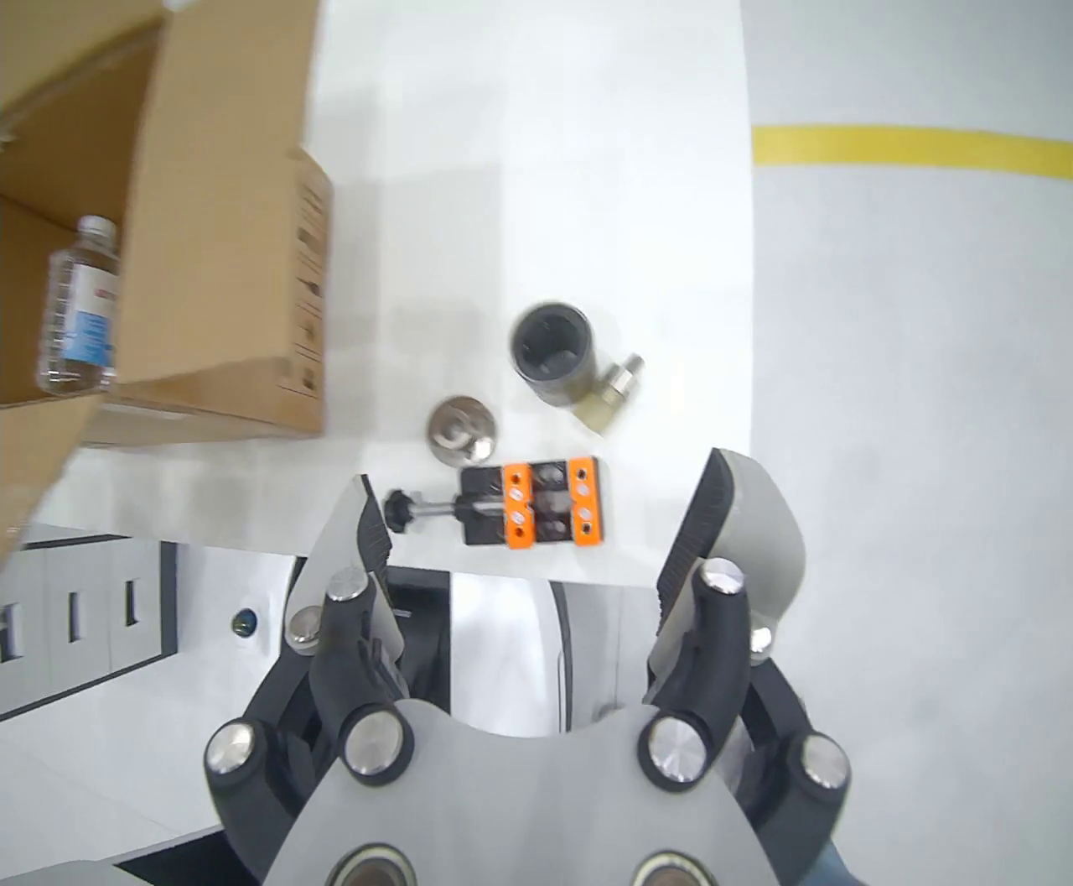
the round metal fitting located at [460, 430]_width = 0.056 metres
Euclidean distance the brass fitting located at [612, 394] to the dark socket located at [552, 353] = 0.052 metres
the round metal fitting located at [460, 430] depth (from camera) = 0.309 metres
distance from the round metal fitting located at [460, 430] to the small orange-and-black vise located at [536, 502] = 0.081 metres
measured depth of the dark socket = 0.281 metres
